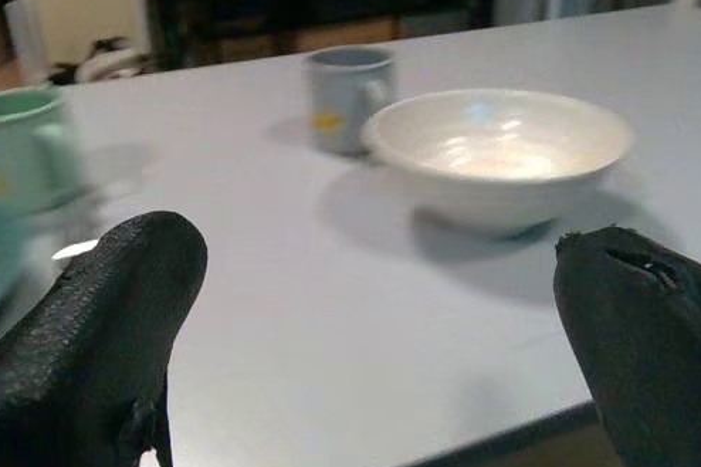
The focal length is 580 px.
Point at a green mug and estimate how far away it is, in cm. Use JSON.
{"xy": [19, 146], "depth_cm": 38.0}
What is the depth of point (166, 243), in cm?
8.7
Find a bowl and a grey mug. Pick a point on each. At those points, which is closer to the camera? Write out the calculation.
Bowl: pixel (500, 149), depth ≈ 39.9 cm
Grey mug: pixel (346, 100), depth ≈ 44.4 cm
Compare the depths: 39.9 < 44.4
Answer: bowl
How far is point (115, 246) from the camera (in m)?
0.08
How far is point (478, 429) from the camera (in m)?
0.23
